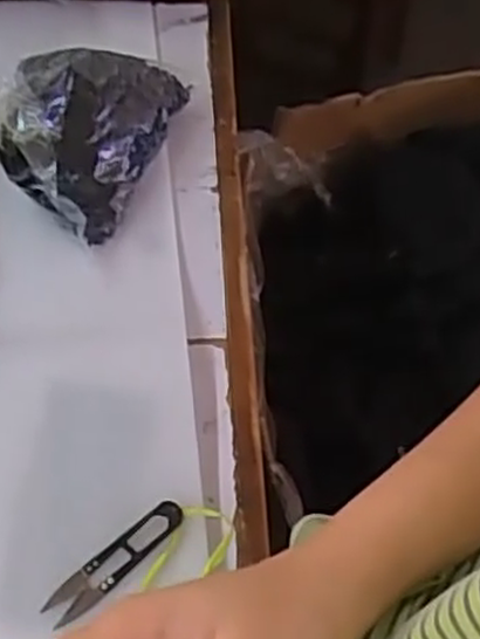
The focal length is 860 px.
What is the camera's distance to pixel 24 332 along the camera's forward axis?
59.9 cm

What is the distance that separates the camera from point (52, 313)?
0.61 m

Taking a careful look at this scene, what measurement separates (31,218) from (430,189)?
52.8 centimetres

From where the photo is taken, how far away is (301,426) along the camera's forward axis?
947 mm

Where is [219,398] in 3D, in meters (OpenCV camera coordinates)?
(-0.015, 0.056, 0.600)

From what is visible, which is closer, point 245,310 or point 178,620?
point 178,620

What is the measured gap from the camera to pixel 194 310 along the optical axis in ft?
2.07

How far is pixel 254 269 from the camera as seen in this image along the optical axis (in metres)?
0.90

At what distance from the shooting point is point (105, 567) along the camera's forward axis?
512 millimetres

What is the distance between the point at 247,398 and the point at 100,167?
19.5cm

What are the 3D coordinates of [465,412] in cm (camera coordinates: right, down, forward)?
(9.3, 4.0, 36.8)

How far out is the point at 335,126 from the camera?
1.01m

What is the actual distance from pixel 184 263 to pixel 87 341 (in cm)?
9.9

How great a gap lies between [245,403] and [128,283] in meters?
0.12

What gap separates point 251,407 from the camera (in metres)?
0.60

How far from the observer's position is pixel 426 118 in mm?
1042

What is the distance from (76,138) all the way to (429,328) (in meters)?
0.49

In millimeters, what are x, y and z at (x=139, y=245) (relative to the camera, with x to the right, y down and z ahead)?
(-76, -55, 650)

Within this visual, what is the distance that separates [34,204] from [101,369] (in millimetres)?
140
